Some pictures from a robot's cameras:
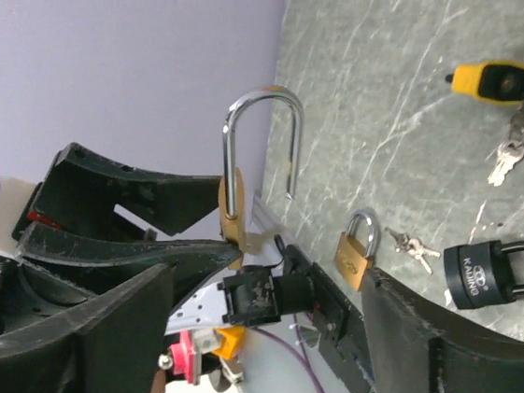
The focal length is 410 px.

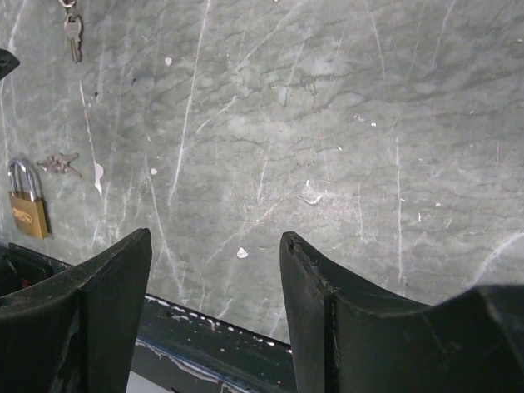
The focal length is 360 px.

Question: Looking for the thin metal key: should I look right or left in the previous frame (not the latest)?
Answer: right

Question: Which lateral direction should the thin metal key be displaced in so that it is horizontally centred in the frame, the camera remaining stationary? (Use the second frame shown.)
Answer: right

